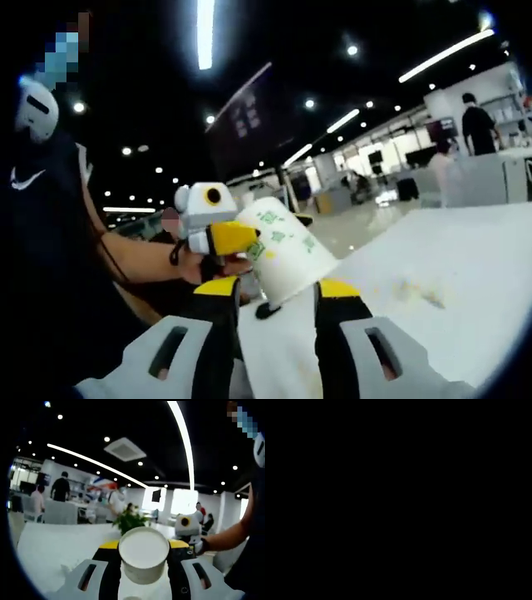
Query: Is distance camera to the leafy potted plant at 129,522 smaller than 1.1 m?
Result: yes
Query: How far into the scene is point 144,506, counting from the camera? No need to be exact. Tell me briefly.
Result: Judging by eye, point 144,506 is 6.6 m from the camera.
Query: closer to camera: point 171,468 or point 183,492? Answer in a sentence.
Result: Checking point 171,468 against point 183,492, the one with less depth is point 171,468.
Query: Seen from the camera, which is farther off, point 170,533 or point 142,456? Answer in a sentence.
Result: Ranking point 170,533 and point 142,456 by depth, the farther comes out as point 142,456.
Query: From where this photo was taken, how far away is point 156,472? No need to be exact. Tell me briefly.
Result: The distance from the camera to point 156,472 is 4.3 m.
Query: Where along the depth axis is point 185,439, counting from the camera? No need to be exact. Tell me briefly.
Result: The range from the camera to point 185,439 is 1.3 m.
